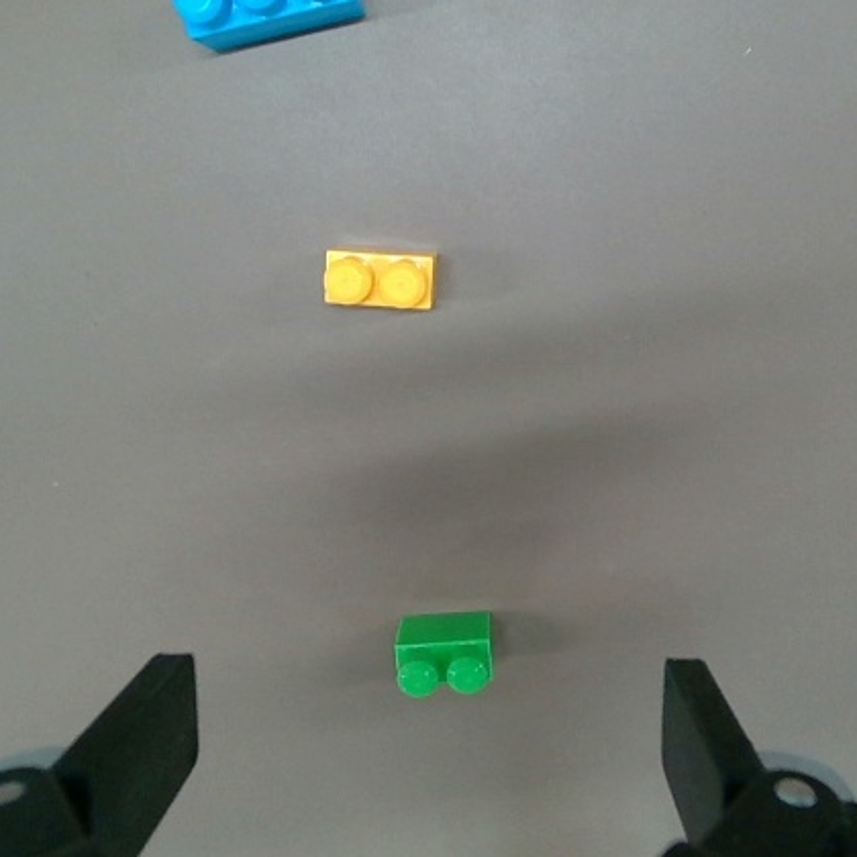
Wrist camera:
Q1. does the tool need to go right to center on the yellow block
A1. no

Q2. Robot self-check: advance 820 mm in gripper direction; still short of the green brick?
A2. no

Q3. depth of the yellow block
A3. It's 459 mm away.

